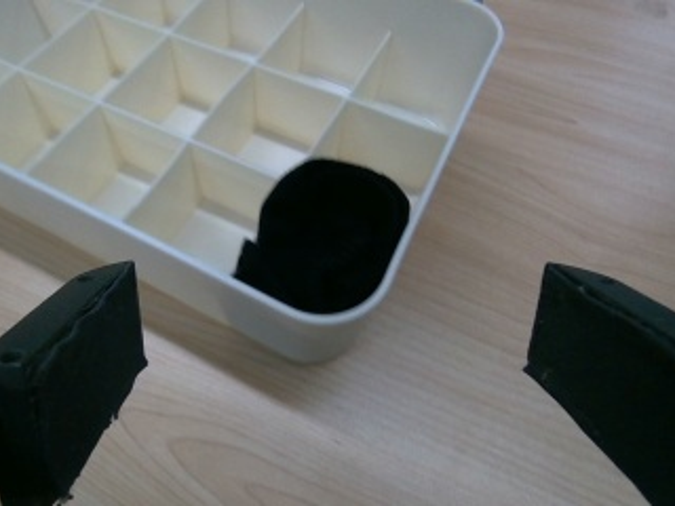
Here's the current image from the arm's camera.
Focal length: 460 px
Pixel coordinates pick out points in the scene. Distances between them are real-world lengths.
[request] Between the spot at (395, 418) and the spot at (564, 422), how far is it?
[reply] 7.7 centimetres
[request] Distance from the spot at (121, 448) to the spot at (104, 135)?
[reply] 16.2 centimetres
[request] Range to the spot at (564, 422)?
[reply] 21.9 centimetres
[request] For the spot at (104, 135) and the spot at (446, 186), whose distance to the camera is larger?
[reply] the spot at (446, 186)
